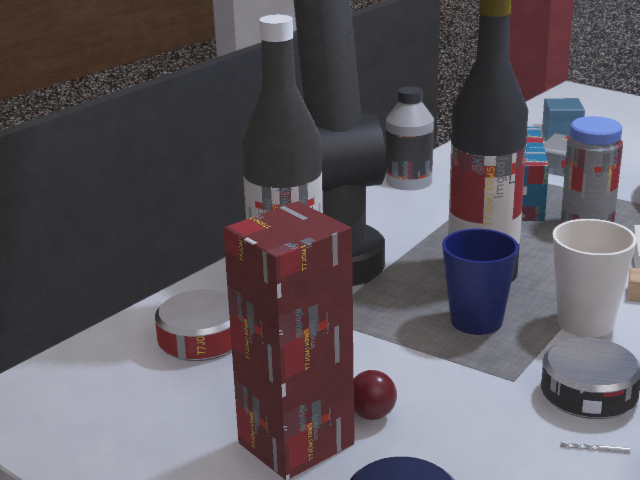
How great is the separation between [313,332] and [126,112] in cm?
65.5

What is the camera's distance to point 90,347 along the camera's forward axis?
105.2 centimetres

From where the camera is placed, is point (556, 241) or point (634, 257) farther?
point (634, 257)

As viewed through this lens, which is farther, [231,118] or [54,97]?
[54,97]

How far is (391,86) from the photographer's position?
5.979 feet

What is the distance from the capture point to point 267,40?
97.6 cm

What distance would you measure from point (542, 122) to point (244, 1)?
2834 mm

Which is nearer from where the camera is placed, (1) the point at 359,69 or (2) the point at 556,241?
(2) the point at 556,241

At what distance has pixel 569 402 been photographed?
92.5 cm

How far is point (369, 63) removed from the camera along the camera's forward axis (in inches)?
69.17

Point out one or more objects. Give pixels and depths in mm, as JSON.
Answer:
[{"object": "can", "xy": [194, 325], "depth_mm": 1016}, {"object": "cup", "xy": [478, 280], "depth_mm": 1018}]

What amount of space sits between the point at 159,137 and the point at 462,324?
56.9cm

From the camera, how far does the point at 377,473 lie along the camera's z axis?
815 millimetres

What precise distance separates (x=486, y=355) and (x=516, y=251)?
0.337 feet

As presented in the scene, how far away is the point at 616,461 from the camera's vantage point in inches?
34.48

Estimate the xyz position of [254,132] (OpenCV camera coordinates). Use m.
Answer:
(-0.061, -0.100, 1.006)

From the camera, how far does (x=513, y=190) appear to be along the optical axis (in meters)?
1.095

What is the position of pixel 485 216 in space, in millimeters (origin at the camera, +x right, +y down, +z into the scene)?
(169, -24, 1100)
